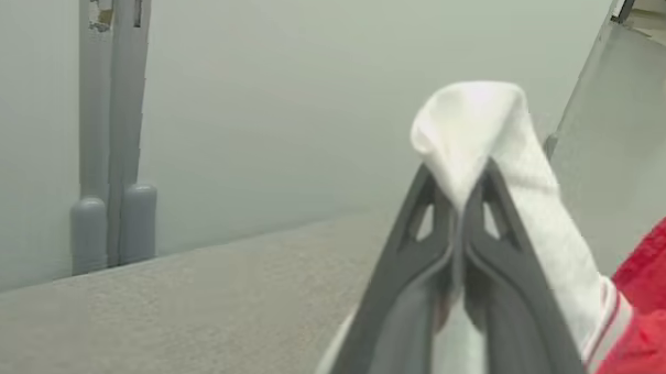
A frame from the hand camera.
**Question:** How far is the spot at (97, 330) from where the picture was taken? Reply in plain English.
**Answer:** Around 17.0 inches.

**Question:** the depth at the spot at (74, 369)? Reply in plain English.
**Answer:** The spot at (74, 369) sits about 15.7 inches away.

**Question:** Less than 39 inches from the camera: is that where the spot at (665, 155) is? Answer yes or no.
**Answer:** No.

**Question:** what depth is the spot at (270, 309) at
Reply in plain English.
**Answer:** Maybe 18.5 inches.

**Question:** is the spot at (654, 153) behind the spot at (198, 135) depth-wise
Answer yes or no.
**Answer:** Yes.

